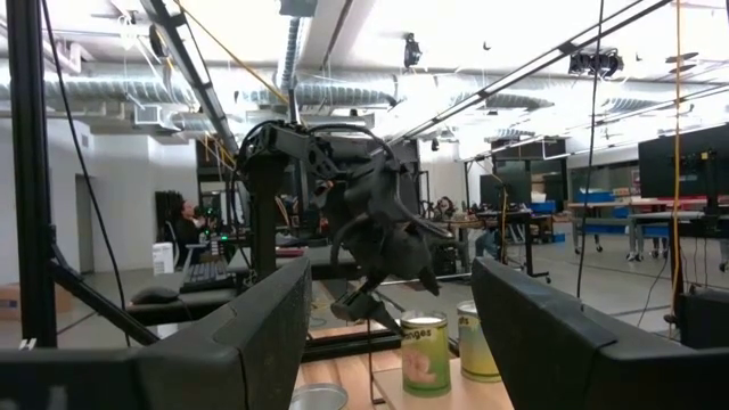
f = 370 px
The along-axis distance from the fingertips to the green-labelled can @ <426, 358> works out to 29.9 centimetres.
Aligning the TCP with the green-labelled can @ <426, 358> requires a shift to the right.
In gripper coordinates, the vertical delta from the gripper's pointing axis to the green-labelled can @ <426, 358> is 30.9 centimetres down.
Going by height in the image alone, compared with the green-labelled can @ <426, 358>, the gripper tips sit higher.
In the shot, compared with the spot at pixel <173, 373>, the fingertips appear higher.
